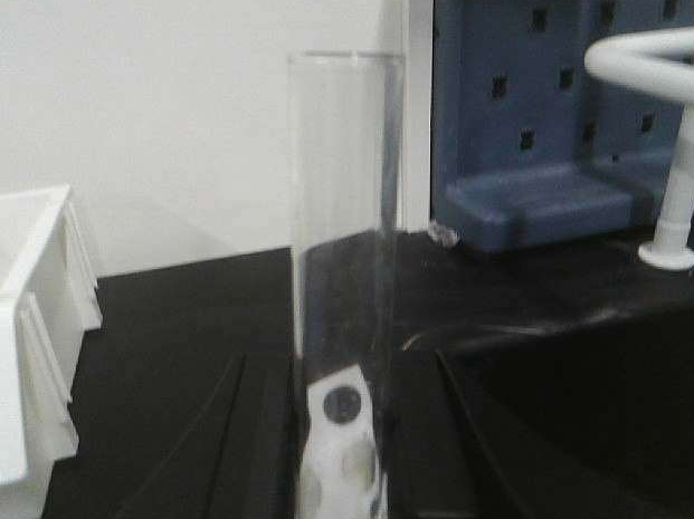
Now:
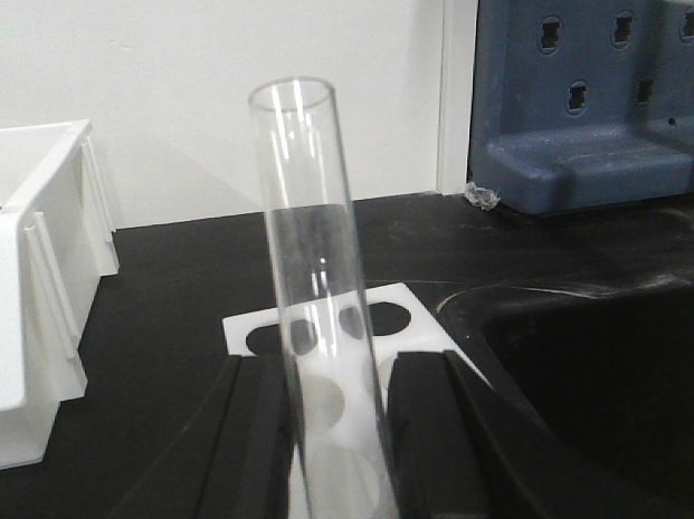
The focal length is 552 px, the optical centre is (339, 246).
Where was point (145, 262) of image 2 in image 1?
[127, 313]
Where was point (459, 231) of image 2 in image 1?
[423, 271]
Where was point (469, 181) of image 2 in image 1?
[432, 219]
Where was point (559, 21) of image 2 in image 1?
[507, 76]
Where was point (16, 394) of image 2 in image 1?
[17, 469]
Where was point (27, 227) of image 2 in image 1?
[22, 311]
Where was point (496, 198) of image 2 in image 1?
[456, 236]
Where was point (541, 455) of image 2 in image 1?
on the gripper
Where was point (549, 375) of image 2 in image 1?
[507, 407]
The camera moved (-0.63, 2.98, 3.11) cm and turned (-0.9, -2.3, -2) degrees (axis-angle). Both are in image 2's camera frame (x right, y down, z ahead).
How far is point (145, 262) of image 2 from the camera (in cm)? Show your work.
In image 1: (127, 313)
Lens distortion: small
Corrected for the turn = (127, 313) rotated by (0.9, 2.3, 2) degrees = (150, 296)
Shift in y = 296 - 262 = 34 px
Pixels from centre = 296 - 246 = 50 px
Depth = (focal length * move down - pixels from centre * move ahead) / shift = (552 * 2.98 - 50 * 3.11) / 34 = (1644.96 - 155.5) / 34 = 1489.46 / 34 = 43.8 cm
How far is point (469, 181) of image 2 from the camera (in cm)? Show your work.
In image 1: (432, 219)
Lens distortion: small
Corrected for the turn = (432, 219) rotated by (0.9, 2.3, 2) degrees = (456, 214)
Shift in y = 214 - 181 = 33 px
Pixels from centre = 214 - 246 = -32 px
Depth = (focal length * move down - pixels from centre * move ahead) / shift = (552 * 2.98 - (-32) * 3.11) / 33 = (1644.96 - (-99.52)) / 33 = 1744.48 / 33 = 52.9 cm
